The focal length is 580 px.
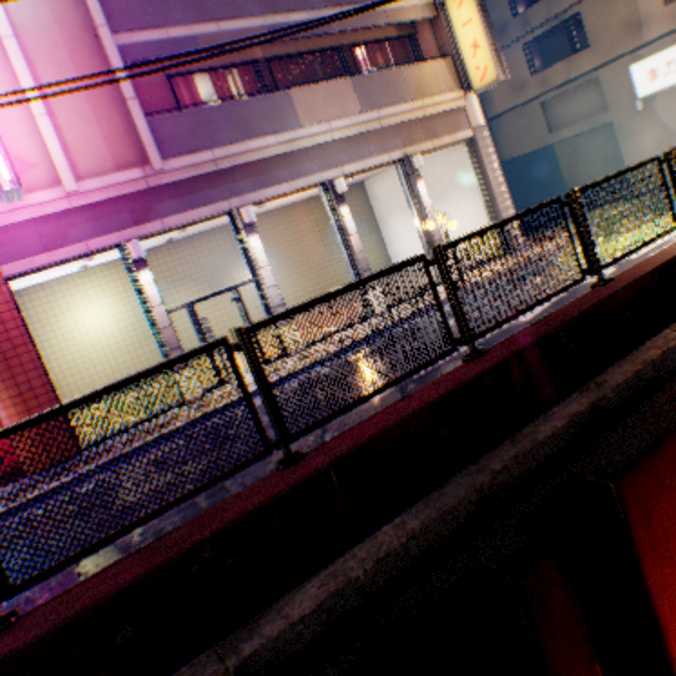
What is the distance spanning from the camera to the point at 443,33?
17.9 metres

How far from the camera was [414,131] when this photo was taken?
58.1 ft

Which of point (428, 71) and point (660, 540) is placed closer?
point (660, 540)

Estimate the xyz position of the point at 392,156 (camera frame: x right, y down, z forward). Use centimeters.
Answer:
(173, -565, 1740)

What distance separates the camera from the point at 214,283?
2274 centimetres

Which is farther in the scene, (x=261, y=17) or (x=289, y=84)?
(x=289, y=84)

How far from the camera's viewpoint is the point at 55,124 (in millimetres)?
13614

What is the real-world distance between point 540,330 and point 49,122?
12.1 m

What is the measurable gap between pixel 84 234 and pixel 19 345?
2769 millimetres

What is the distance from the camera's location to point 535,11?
1008 inches

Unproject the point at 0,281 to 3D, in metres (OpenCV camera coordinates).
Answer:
(-7.13, -1.30, 13.29)

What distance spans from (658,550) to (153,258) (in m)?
19.7

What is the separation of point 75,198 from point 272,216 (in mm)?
10601

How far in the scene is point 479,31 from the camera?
16583mm

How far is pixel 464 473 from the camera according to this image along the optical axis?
559 cm

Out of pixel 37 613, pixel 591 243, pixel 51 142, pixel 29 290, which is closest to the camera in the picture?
pixel 37 613

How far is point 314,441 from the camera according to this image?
9.56 metres

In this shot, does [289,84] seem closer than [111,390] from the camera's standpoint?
No

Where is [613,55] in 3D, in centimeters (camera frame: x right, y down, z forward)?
(1213, -1245, 2321)

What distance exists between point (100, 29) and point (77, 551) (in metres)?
12.9

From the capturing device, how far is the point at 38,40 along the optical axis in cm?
1342

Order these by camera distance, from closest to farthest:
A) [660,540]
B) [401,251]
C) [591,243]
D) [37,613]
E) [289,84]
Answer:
[37,613]
[660,540]
[591,243]
[289,84]
[401,251]

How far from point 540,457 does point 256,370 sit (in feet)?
9.37
